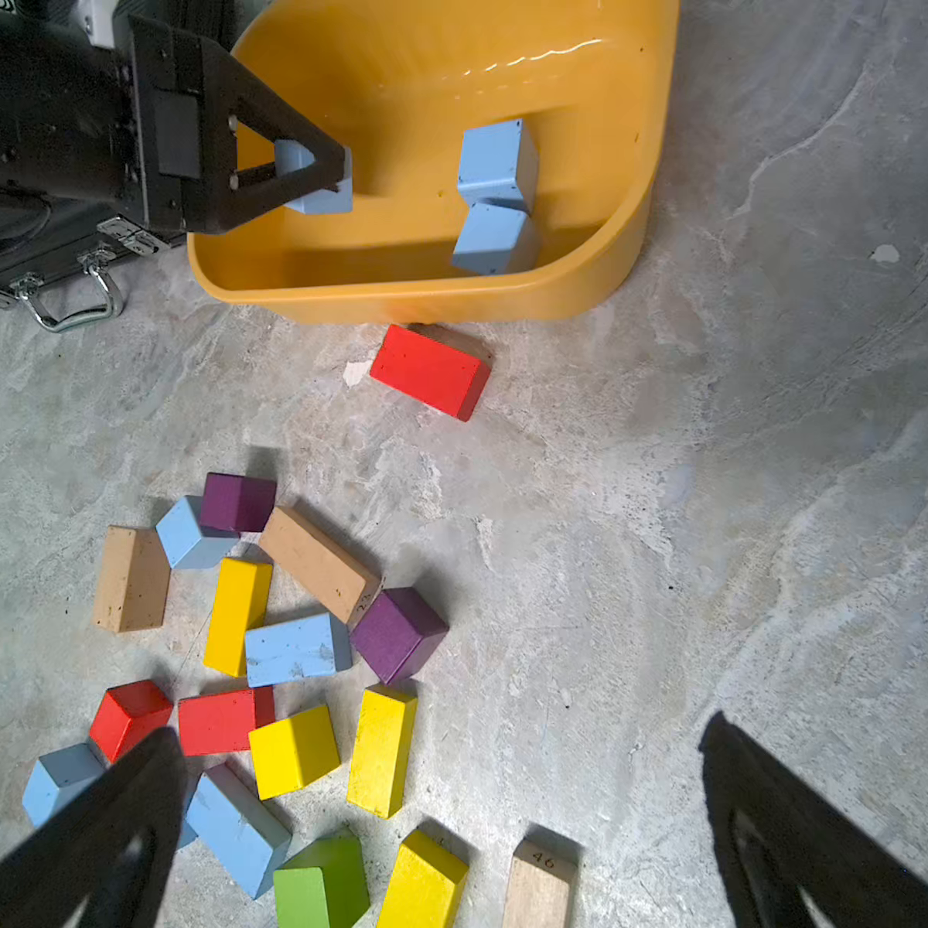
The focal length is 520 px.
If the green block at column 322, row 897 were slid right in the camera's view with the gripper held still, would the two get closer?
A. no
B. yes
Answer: B
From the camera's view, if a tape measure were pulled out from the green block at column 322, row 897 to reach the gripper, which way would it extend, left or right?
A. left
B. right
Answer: B
